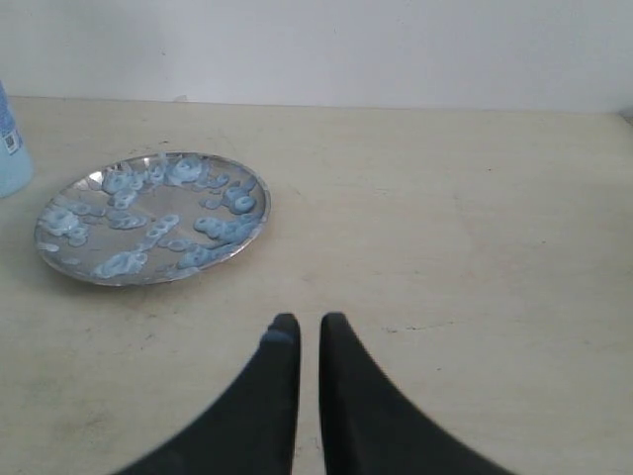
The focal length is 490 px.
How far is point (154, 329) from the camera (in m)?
0.345
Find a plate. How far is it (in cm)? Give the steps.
Pixel: (153, 217)
Edges: (33, 233), (270, 204)
Size in pixels = √((270 - 33)² + (233 - 204)²) = 239 px
Actual size ≈ 19.8 cm
Depth = focal length × actual size / size in pixels = 490 × 19.8 / 239 = 40.6 cm
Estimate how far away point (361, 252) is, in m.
0.414
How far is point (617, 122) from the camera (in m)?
0.626
